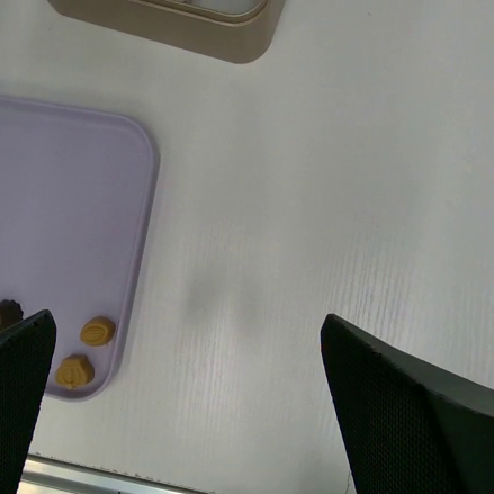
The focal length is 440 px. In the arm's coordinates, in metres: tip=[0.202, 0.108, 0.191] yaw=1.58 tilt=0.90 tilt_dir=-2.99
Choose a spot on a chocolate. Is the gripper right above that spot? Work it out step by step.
Chocolate: pixel (6, 312)
Spot straight below the gripper: (234, 298)
Error right in the image ≈ -0.175 m
Error up in the image ≈ -0.012 m
Image right, in the arm's axes = (cos(yaw), sin(yaw)) = (cos(1.58), sin(1.58)) = (-0.009, 1.000)
Image up, in the arm's axes = (-sin(yaw), cos(yaw)) = (-1.000, -0.009)
Move = error right × image right + error up × image up = -0.175 × (-0.009, 1.000) + (-0.012) × (-1.000, -0.009) = (0.014, -0.175) m
Goal = tip + move = (0.202, 0.108) + (0.014, -0.175) = (0.216, -0.067) m
Length of the move = √(0.014² + (-0.175)²) = 0.176 m
Lined up (within 0.02 m)? 0.176 ≥ 0.02, so no
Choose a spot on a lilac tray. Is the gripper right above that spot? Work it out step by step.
Lilac tray: pixel (18, 197)
Spot straight below the gripper: (234, 298)
Error right in the image ≈ -0.171 m
Error up in the image ≈ 0.079 m
Image right, in the arm's axes = (cos(yaw), sin(yaw)) = (cos(1.58), sin(1.58)) = (-0.009, 1.000)
Image up, in the arm's axes = (-sin(yaw), cos(yaw)) = (-1.000, -0.009)
Move = error right × image right + error up × image up = -0.171 × (-0.009, 1.000) + 0.079 × (-1.000, -0.009) = (-0.077, -0.172) m
Goal = tip + move = (0.202, 0.108) + (-0.077, -0.172) = (0.125, -0.064) m
Length of the move = √((-0.077)² + (-0.172)²) = 0.188 m
Lined up (within 0.02 m)? 0.188 ≥ 0.02, so no
